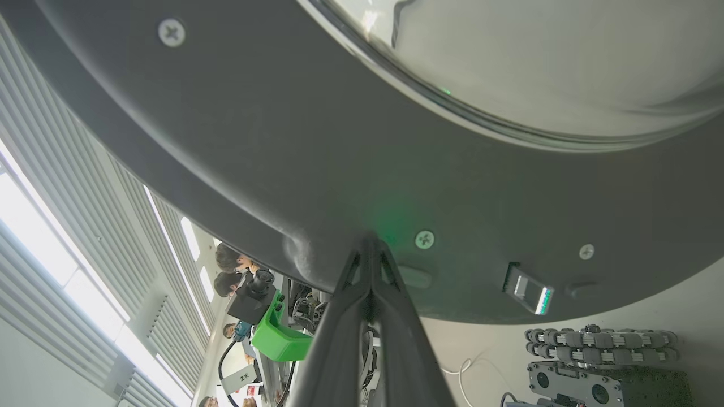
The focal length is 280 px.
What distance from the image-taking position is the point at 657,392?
0.878 ft

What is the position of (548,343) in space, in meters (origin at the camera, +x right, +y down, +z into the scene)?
(0.249, 0.183, 0.355)

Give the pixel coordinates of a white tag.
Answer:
(244,378)

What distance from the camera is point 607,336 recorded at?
300 mm

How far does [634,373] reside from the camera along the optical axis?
280mm

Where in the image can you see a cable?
(220, 367)

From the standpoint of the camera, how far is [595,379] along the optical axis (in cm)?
29.7

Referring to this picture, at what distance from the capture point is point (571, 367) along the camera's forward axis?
33.1 centimetres

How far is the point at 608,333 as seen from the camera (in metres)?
0.30

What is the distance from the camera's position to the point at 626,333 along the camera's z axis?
0.30m

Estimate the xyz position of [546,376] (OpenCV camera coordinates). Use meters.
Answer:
(0.252, 0.231, 0.361)

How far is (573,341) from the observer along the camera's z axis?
0.32 m
